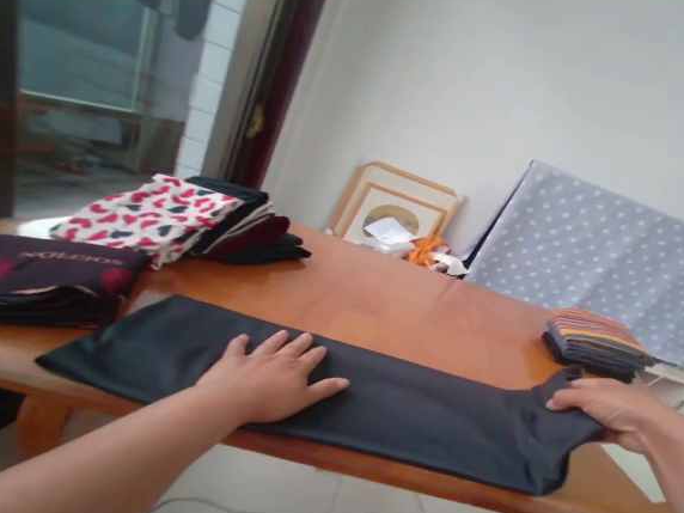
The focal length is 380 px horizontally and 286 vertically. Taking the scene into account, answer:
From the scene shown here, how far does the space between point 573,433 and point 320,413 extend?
26.7 cm

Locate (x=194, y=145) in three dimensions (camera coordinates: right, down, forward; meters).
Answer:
(-0.499, -0.522, 1.663)

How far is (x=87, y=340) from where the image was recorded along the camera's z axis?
434mm

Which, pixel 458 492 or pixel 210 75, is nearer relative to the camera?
pixel 458 492

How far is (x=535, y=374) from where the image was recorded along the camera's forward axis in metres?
0.580

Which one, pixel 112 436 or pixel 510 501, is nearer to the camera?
pixel 112 436

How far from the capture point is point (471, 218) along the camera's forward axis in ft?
5.453

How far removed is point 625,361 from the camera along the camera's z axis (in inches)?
24.73

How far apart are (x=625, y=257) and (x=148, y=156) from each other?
2049 millimetres

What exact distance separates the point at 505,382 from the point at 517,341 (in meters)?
0.227

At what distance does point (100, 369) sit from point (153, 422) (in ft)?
0.492

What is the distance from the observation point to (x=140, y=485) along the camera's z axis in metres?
0.255

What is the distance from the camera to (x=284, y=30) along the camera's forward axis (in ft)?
4.539

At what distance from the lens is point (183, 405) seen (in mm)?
304

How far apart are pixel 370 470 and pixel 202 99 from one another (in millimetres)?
1647

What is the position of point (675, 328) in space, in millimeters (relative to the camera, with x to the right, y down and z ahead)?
(1564, 437, 1444)

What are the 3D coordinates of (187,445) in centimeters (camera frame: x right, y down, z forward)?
(-10.7, 18.0, 29.0)

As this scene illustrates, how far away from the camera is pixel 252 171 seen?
1611 millimetres

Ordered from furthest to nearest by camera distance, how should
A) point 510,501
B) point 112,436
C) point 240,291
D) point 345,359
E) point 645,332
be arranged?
point 645,332 > point 240,291 > point 345,359 > point 510,501 > point 112,436

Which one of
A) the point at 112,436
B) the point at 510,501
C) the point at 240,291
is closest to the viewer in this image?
the point at 112,436

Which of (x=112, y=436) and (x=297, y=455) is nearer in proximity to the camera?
(x=112, y=436)

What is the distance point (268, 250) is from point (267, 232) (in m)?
0.047

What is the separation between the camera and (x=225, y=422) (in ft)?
1.046
